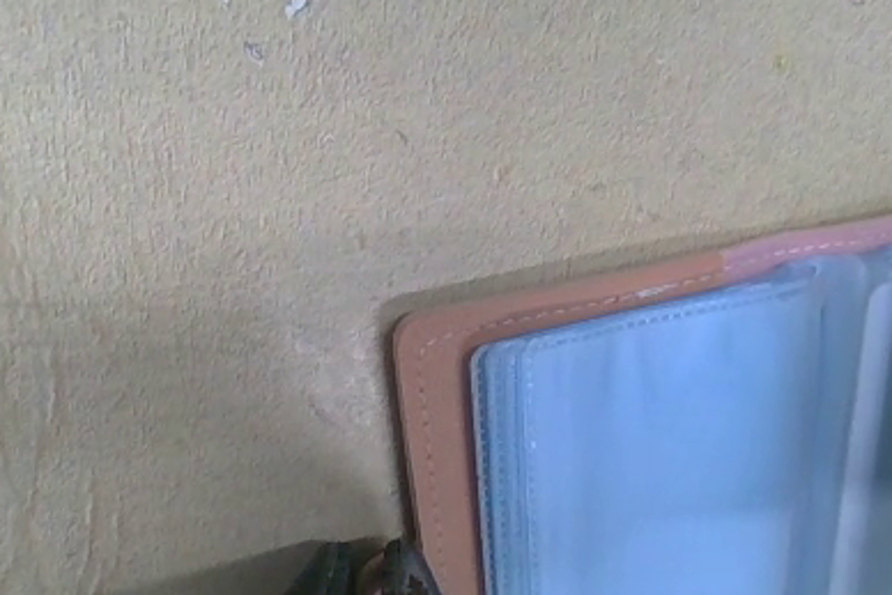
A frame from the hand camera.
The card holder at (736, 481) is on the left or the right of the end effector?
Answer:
Right.
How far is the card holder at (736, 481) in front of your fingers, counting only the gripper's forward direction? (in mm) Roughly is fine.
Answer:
21 millimetres.
